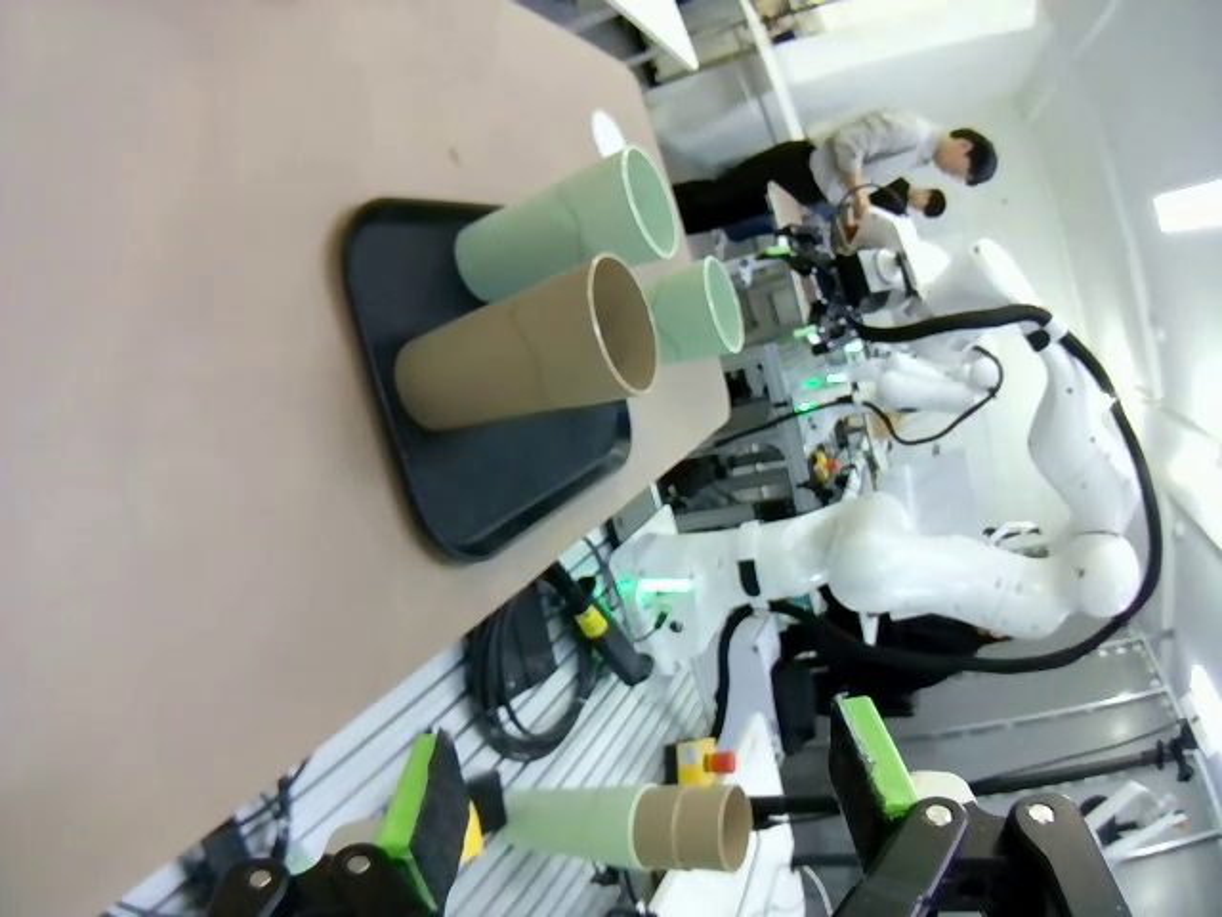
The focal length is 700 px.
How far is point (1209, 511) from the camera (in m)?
2.57
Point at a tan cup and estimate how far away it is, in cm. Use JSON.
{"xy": [569, 342], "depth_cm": 37.4}
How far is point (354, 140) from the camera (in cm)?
43.6
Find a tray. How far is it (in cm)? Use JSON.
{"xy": [485, 482], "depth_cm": 51.3}
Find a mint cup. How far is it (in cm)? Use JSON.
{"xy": [613, 209], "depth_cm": 44.8}
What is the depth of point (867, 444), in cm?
308.7
